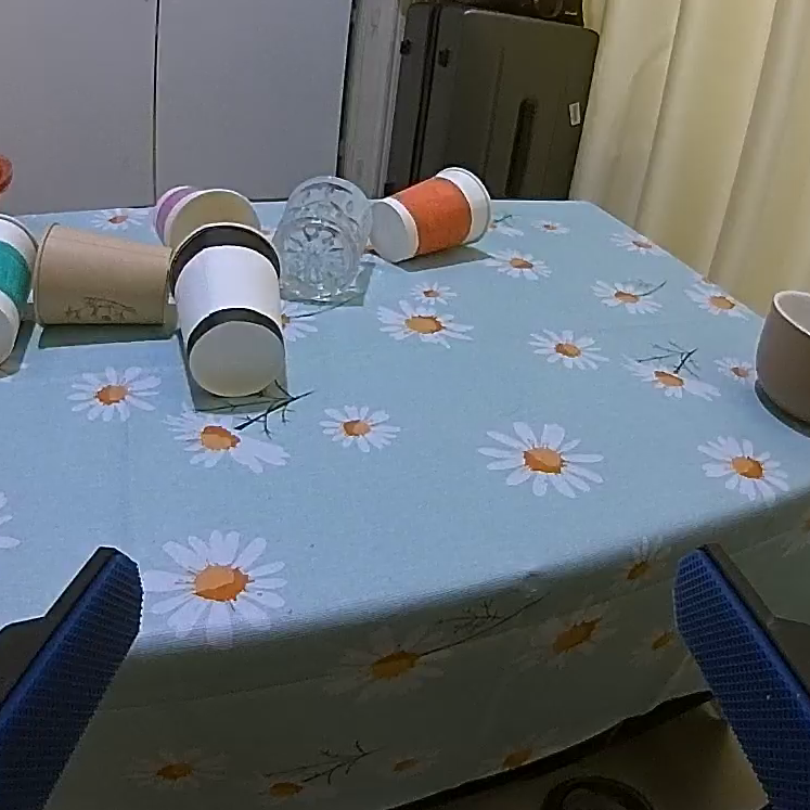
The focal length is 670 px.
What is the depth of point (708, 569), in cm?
9.8
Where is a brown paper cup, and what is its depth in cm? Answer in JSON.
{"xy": [106, 292], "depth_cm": 39.7}
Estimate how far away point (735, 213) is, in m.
1.124
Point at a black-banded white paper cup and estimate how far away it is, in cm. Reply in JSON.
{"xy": [231, 321], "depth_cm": 34.4}
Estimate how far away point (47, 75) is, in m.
1.382
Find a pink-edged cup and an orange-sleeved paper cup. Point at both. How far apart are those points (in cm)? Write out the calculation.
Pink-edged cup: at (204, 207), depth ≈ 45.9 cm
Orange-sleeved paper cup: at (434, 216), depth ≈ 54.9 cm
Gap in the image plane ≈ 16.9 cm
Depth gap = 54.9 - 45.9 = 9.0 cm
Straight-line distance = √(gap in the image plane² + depth gap²) = √(16.9² + 9.0²) = 19.1 cm
